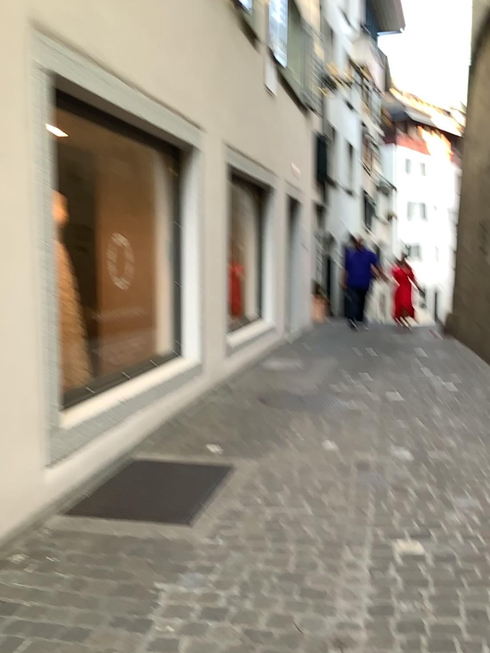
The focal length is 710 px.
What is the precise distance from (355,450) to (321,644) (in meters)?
2.09

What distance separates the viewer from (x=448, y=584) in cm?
268

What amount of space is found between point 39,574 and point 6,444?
1.77 ft

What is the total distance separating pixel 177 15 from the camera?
4.84 metres

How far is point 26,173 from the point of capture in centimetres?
304

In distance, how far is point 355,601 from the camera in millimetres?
2564

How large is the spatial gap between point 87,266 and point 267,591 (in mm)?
1783

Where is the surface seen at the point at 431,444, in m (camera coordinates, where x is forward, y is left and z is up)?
(4.33, -1.14, -0.72)

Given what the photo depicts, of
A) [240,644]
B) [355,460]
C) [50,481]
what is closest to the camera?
[240,644]

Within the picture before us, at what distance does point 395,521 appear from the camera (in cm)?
331

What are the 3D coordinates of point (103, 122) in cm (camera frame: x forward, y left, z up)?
(396, 78, 113)

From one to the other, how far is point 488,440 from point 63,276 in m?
2.72

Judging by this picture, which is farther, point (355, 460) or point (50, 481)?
point (355, 460)

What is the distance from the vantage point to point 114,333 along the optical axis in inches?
155

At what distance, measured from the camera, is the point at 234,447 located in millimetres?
4417

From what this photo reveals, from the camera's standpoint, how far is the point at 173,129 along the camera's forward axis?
449 centimetres

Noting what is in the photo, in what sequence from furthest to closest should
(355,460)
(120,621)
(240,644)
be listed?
1. (355,460)
2. (120,621)
3. (240,644)

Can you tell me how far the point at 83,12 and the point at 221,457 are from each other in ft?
8.20

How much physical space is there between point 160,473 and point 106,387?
61 cm

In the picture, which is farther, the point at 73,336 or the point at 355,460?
the point at 355,460

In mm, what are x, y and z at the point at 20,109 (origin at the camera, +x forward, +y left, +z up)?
(2976, 928, 897)

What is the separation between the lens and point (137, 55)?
405cm

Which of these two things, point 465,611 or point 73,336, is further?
point 73,336
